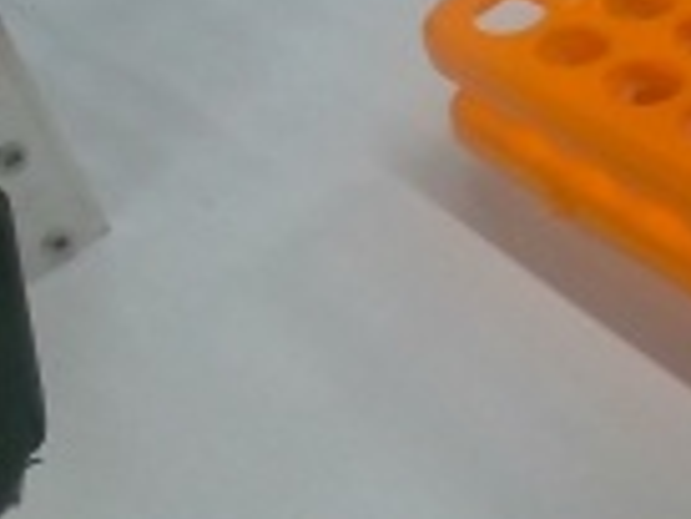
### Which is farther from the spot the photo was taken from, pixel <27, 163> or pixel <638, 440>?
[A] pixel <27, 163>
[B] pixel <638, 440>
[A]

### Find the distance between pixel <234, 450> and pixel <27, 163>.
[A] 5.4 cm
[B] 17.4 cm
[C] 3.0 cm
[D] 9.7 cm
[D]

### what depth is pixel <7, 73> at
[A] 47.2 cm
[B] 16.5 cm
[C] 27.9 cm
[C]

### If you measured straight from pixel <602, 284> to pixel <7, 73> with a ruler, what would you get?
[A] 15.4 cm
[B] 28.7 cm
[A]

